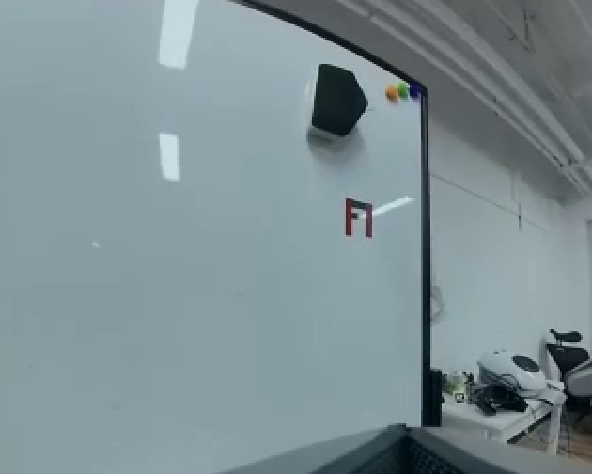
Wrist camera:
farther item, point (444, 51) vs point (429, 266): Point (444, 51).
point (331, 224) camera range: 40cm.
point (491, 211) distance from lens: 195cm.
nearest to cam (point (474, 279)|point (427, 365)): Point (427, 365).
